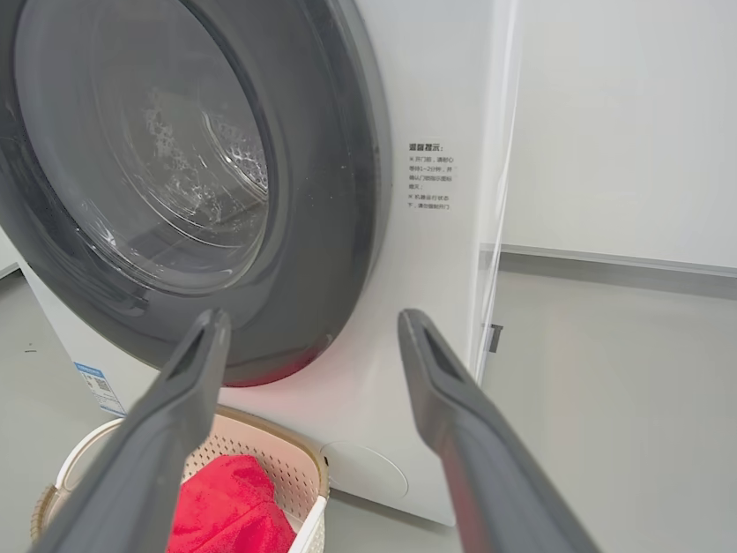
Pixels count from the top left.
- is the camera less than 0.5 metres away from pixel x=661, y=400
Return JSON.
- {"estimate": false}
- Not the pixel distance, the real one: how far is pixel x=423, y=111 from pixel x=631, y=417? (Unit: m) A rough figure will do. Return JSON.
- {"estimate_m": 0.58}
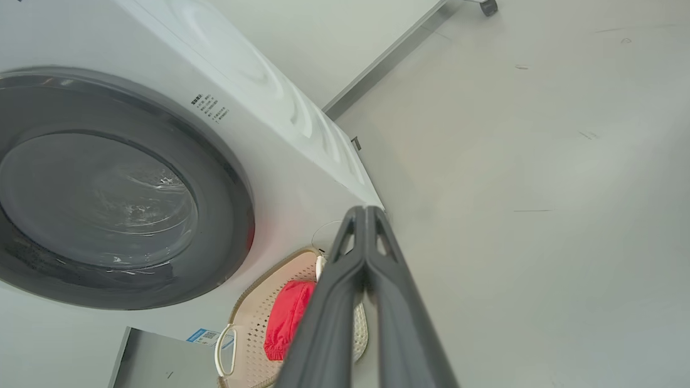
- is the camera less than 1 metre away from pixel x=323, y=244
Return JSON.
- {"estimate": true}
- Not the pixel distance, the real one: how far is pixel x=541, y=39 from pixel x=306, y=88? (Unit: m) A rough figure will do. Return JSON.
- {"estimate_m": 0.73}
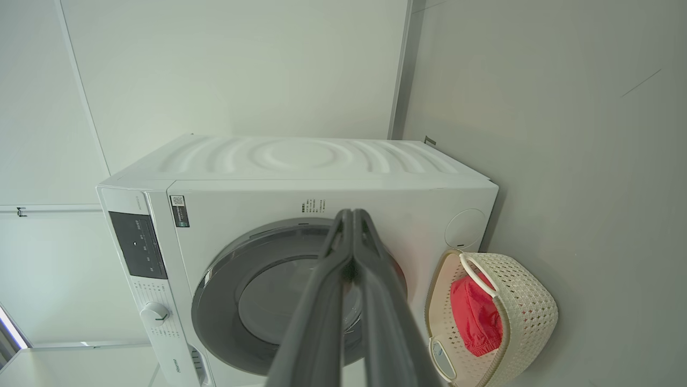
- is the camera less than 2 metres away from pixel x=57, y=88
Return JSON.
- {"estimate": true}
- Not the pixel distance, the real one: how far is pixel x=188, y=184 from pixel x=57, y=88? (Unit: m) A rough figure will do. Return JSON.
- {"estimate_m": 0.90}
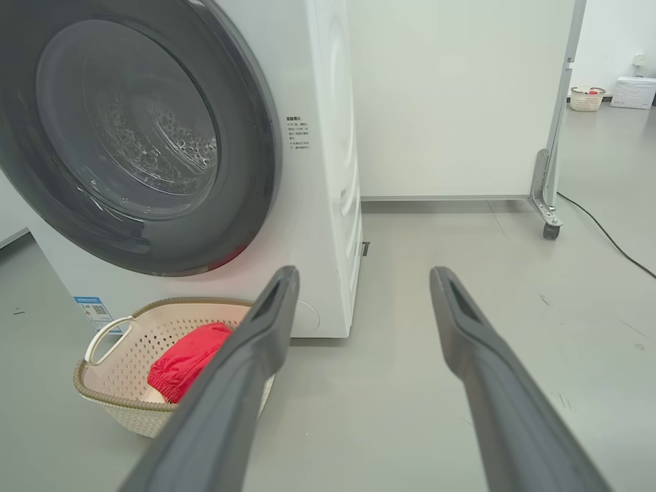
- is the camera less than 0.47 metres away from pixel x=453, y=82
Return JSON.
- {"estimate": false}
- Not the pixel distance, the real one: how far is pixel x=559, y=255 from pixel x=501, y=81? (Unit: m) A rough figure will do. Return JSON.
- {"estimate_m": 0.54}
